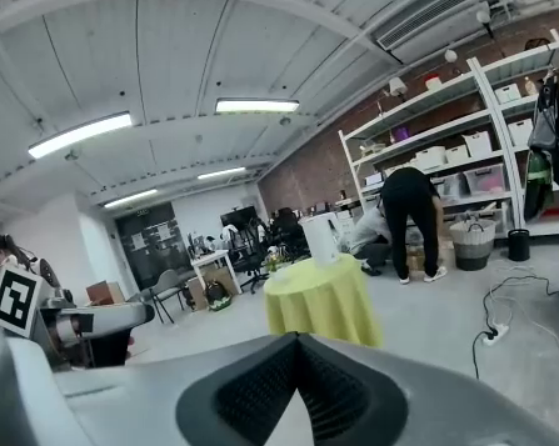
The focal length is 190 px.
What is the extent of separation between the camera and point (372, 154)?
2327 mm

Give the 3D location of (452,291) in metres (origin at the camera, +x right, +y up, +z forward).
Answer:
(1.369, -0.521, 1.087)

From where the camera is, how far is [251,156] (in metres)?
5.022

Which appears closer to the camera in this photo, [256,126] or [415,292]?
[415,292]

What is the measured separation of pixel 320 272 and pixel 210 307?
2.255m

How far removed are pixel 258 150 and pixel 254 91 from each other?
2248mm

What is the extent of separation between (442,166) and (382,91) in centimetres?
163.8

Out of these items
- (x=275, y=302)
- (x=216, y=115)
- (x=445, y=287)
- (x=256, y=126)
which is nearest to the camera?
(x=275, y=302)

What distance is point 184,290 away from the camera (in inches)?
111.60

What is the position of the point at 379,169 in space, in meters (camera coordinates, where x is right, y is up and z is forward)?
(1.613, 0.914, 2.818)

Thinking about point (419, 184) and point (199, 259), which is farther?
point (199, 259)

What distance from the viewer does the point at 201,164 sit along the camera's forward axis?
441.9cm

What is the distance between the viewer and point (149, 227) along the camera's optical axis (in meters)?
5.073

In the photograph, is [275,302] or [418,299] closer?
[275,302]

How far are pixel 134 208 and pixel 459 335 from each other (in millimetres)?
6563

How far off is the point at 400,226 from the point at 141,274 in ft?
20.699

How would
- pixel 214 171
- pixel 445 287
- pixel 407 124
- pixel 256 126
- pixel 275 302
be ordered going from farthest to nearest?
pixel 214 171 → pixel 256 126 → pixel 407 124 → pixel 445 287 → pixel 275 302

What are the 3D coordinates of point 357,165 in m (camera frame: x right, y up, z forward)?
(1.172, 0.906, 2.728)

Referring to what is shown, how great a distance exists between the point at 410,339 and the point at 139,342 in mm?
3211

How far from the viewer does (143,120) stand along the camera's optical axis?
2188 mm

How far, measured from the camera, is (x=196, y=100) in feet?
7.507

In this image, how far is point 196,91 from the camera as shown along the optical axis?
2132mm

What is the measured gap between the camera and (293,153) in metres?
4.679
